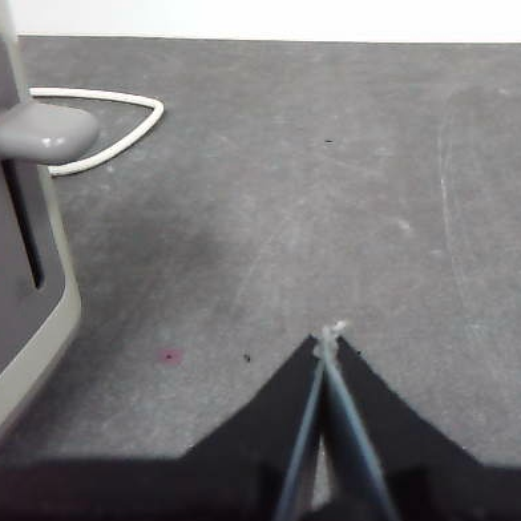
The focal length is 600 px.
Prompt: Gripper pointing at the grey lever button at (x=41, y=133) with under 0.04 m of offset from its axis? (yes/no)
Response: no

Prompt: Along the gripper's forward direction, how far do the fingertips have left to the grey lever button at (x=41, y=133)?
Response: ~0.081 m

